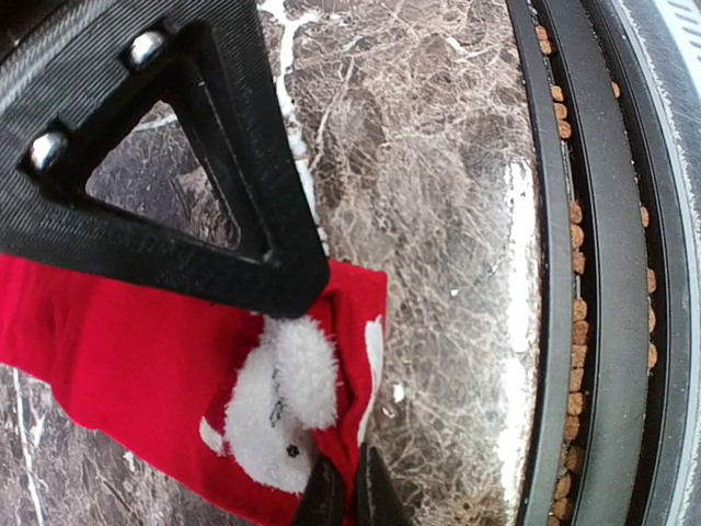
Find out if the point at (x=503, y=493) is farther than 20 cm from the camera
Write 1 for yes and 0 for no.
0
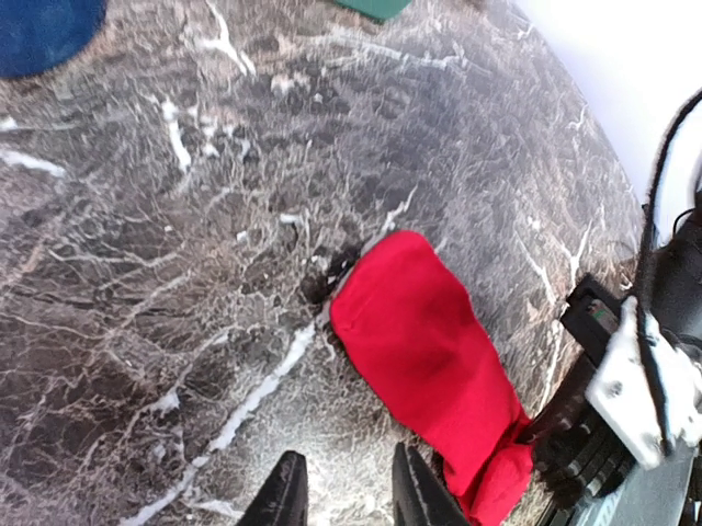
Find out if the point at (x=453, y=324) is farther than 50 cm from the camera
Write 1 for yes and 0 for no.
0
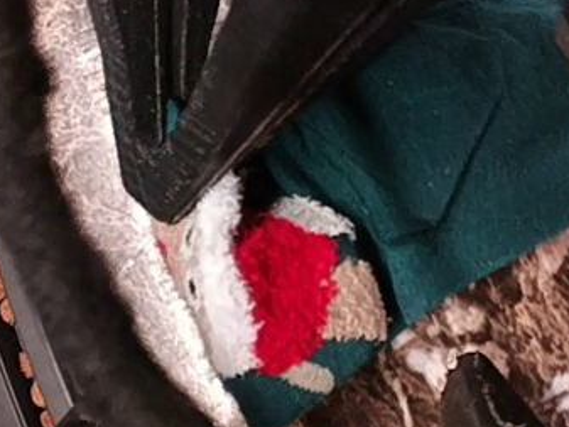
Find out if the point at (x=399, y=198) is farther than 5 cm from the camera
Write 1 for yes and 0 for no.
1
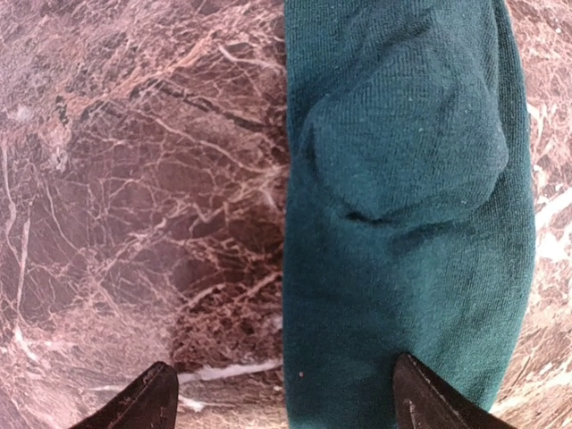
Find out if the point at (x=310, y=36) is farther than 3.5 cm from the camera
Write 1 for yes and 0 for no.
1
